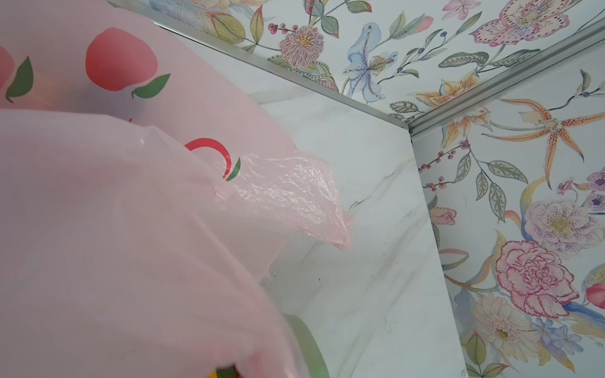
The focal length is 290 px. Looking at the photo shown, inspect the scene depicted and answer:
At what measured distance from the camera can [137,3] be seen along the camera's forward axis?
0.41 m

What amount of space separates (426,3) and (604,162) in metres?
0.46

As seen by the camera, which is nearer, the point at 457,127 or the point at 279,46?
the point at 279,46

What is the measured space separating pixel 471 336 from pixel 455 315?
0.172 ft

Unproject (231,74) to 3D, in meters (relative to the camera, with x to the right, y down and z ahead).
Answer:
(-0.115, -0.169, 0.463)

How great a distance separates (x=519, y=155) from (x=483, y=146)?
81 mm

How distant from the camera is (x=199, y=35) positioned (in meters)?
0.46

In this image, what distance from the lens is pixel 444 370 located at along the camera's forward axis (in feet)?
2.00

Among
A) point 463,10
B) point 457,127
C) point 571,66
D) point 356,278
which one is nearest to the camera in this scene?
point 356,278

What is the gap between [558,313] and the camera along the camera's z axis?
0.63m

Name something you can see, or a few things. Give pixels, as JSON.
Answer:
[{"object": "plastic bag", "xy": [53, 240]}]

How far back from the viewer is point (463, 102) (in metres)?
0.79

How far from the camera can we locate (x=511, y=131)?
2.382 ft

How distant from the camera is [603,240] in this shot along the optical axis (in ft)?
1.96

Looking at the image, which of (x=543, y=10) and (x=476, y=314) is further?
(x=476, y=314)

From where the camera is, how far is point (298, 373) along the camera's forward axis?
7.8 cm

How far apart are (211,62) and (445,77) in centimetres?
55.6

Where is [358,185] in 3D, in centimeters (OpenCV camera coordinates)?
(11.0, -0.6, 60.2)
